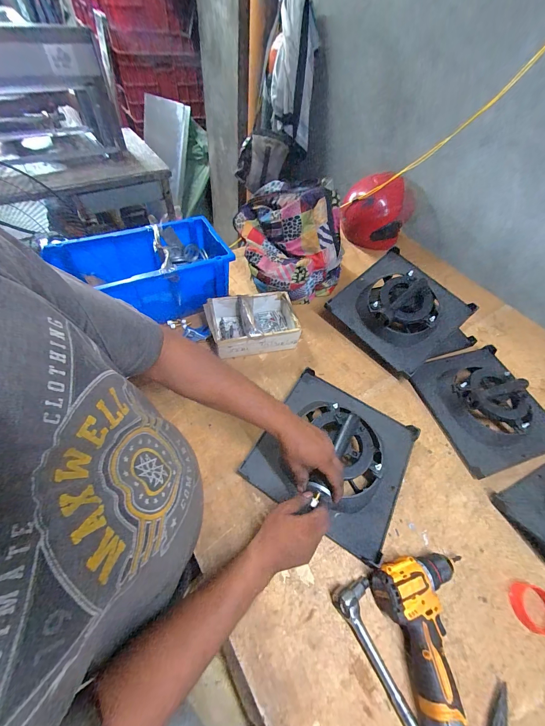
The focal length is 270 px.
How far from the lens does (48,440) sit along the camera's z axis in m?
0.20

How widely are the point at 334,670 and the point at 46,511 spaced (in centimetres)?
49.6

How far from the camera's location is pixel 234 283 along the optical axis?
2.924ft

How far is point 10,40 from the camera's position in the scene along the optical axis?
3.179 ft

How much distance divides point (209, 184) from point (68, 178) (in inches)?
38.60

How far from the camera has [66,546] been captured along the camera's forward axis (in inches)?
7.35

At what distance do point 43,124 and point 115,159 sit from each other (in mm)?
443

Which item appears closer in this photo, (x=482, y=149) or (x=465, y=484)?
(x=465, y=484)

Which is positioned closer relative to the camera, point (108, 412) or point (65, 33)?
point (108, 412)

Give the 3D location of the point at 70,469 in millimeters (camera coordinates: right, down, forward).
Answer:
(-159, 83, 215)

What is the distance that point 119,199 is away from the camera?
1421 mm

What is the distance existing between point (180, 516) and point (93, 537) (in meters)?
0.14

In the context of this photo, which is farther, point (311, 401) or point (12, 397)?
point (311, 401)

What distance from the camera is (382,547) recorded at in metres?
0.50

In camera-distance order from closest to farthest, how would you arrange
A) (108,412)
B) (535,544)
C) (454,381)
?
(108,412), (535,544), (454,381)

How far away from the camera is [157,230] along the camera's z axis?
695mm

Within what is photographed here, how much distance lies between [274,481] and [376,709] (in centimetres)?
33.7

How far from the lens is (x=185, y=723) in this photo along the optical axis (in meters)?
0.87

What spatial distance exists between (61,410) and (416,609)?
0.56 m

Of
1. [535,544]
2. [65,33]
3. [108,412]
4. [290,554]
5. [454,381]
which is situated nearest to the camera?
[108,412]

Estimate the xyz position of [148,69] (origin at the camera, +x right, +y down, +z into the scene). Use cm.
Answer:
(-76.5, -181.5, 169.2)

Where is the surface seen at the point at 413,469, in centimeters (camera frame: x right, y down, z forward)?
(30.7, 23.2, 59.7)

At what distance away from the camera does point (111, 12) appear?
149.9 cm
